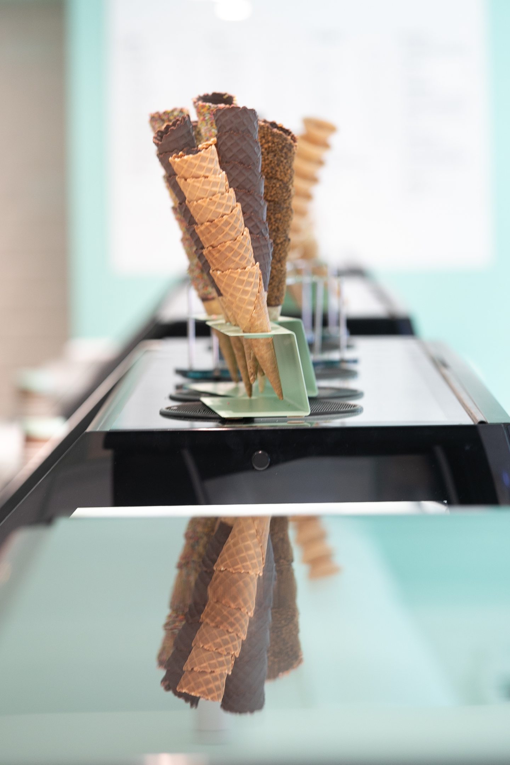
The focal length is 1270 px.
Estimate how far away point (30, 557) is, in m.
1.42
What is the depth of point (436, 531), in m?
1.48
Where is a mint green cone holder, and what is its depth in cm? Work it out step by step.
Position in the image: (287, 369)
Endpoints: (215, 410), (308, 349)
Size in the image = √((308 - 215)² + (410 - 349)²) = 111 px
Real size ≈ 13.8 cm
Distance from the camera = focal length × real size / size in the image = 1270 × 13.8 / 111 = 157.9 cm
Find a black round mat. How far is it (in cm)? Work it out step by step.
Position in the image: (314, 409)
Endpoints: (160, 412), (362, 408)
Size in the image = √((362 - 160)² + (412 - 408)²) = 202 px
Real size ≈ 25.3 cm
Distance from the camera = focal length × real size / size in the image = 1270 × 25.3 / 202 = 159.1 cm
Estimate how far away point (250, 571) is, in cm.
132.3
